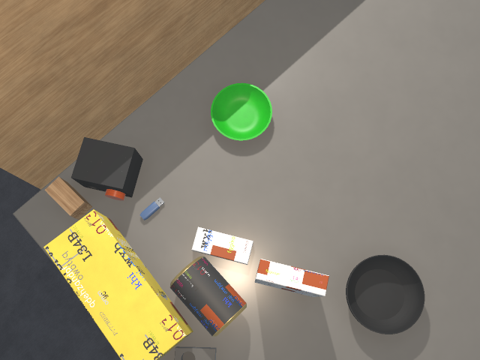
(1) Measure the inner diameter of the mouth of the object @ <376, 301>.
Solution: 0.12 m
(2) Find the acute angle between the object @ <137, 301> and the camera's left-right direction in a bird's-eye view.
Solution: 51°
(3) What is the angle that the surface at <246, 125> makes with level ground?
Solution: 1°
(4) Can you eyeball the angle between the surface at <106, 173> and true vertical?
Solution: 90°
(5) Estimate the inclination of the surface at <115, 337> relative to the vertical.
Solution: 90°
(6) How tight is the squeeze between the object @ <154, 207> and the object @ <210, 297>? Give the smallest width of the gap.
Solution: 0.12 m
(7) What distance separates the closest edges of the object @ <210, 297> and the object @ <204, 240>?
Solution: 0.01 m
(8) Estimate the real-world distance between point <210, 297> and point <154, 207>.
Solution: 0.20 m
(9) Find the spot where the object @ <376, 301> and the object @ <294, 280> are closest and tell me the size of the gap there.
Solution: 0.05 m
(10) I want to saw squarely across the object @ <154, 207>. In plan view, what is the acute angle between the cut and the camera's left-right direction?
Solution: 51°
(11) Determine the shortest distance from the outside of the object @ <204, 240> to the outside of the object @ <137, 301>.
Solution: 0.08 m
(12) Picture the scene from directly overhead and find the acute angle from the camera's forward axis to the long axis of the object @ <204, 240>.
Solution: 72°
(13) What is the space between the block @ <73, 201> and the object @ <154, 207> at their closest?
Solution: 0.09 m
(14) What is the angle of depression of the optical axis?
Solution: 76°
